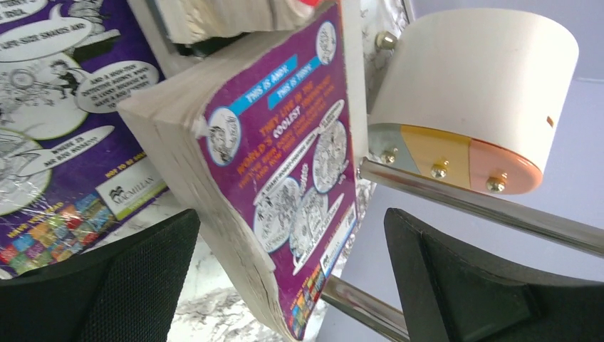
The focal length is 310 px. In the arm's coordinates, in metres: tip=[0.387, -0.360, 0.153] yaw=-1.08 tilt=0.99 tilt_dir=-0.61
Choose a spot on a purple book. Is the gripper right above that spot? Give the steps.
Purple book: pixel (80, 179)
Spot straight below the gripper: (262, 201)
Gap right in the image: about -0.046 m
Gap up in the image: about 0.001 m
Image right, in the arm's axes = (cos(yaw), sin(yaw)) = (cos(-1.08), sin(-1.08)) = (0.471, -0.882)
Image up, in the arm's axes = (-sin(yaw), cos(yaw)) = (0.882, 0.471)
Move = gap right * image right + gap up * image up = -0.046 * (0.471, -0.882) + 0.001 * (0.882, 0.471) = (-0.021, 0.041) m
Goal = tip + move = (0.387, -0.360) + (-0.021, 0.041) = (0.366, -0.319) m
Length of the move = sqrt((-0.021)^2 + 0.041^2) = 0.046 m
Lined up (within 0.02 m)? 0.046 >= 0.02, so no
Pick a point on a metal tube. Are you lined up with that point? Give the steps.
Metal tube: pixel (349, 299)
Spot straight below the gripper: (262, 201)
Gap right in the image: about 0.077 m
Gap up in the image: about -0.134 m
Image right, in the arm's axes = (cos(yaw), sin(yaw)) = (cos(-1.08), sin(-1.08)) = (0.471, -0.882)
Image up, in the arm's axes = (-sin(yaw), cos(yaw)) = (0.882, 0.471)
Move = gap right * image right + gap up * image up = 0.077 * (0.471, -0.882) + (-0.134) * (0.882, 0.471) = (-0.082, -0.131) m
Goal = tip + move = (0.387, -0.360) + (-0.082, -0.131) = (0.305, -0.491) m
Length of the move = sqrt((-0.082)^2 + (-0.131)^2) = 0.155 m
Lined up (within 0.02 m)? 0.155 >= 0.02, so no
